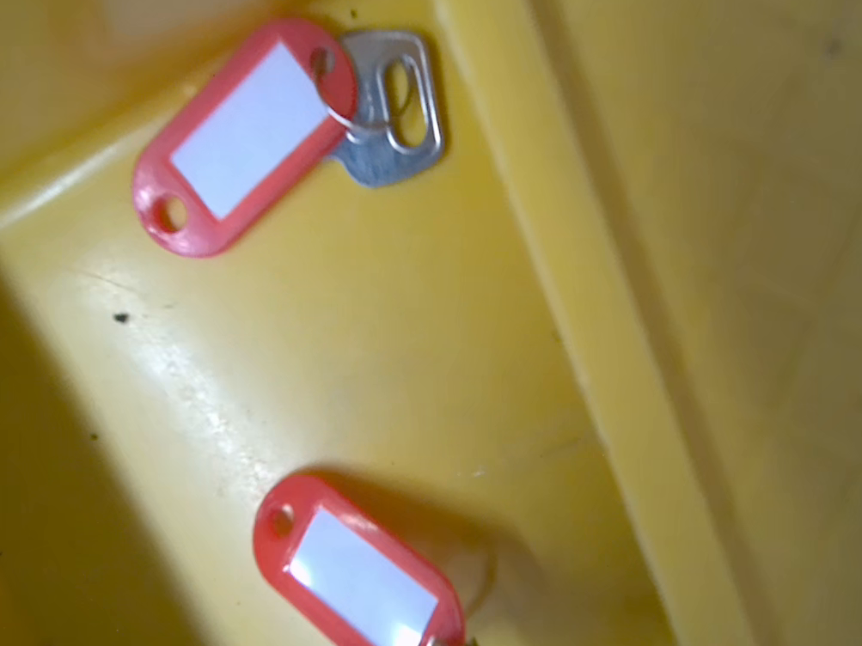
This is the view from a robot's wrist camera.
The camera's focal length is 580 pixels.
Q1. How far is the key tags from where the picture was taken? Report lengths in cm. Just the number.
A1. 10.7

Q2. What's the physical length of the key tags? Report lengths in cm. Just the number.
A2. 4.9

